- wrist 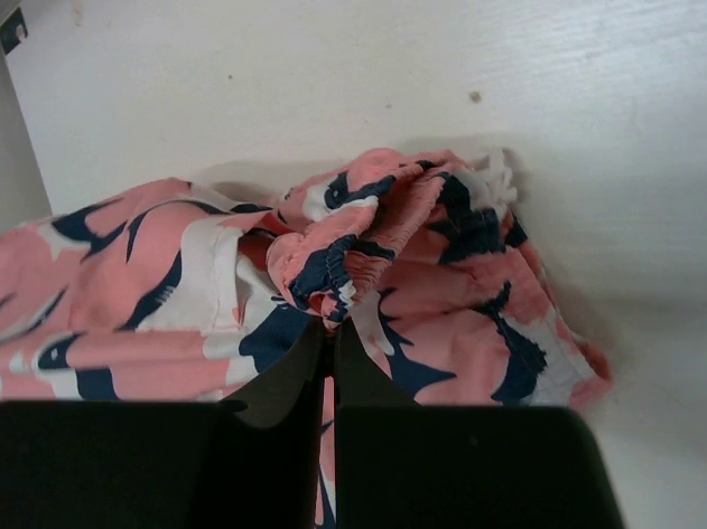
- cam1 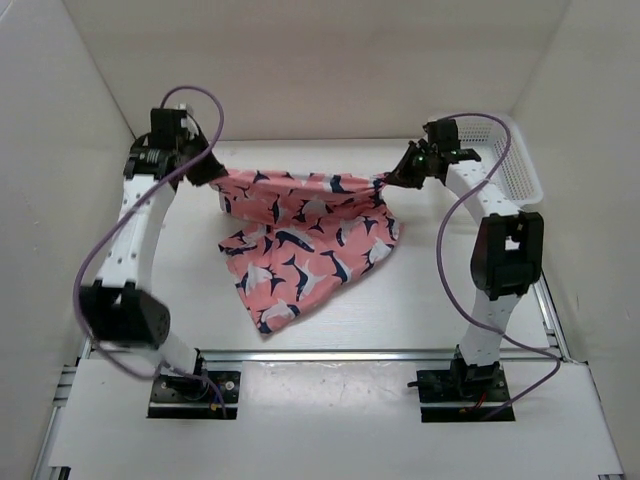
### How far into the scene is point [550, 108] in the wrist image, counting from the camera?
21.3 cm.

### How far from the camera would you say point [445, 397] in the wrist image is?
21.5 cm.

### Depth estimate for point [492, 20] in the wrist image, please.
21.8 cm.

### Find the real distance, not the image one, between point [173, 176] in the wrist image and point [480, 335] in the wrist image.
34.7 cm.

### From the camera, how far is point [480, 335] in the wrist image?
22.2 cm.

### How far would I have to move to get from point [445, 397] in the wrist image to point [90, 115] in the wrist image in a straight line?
51.7 cm.

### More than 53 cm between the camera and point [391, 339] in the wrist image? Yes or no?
No.

